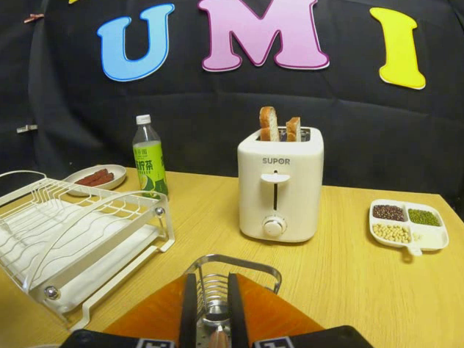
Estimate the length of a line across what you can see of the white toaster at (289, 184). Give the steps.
Actual size ≈ 11.6 cm
Edges: (238, 184), (321, 184)
Apparent size = 321 - 238 = 83 px
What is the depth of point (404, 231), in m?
0.305
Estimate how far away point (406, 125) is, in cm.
50.0
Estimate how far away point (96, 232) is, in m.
0.387
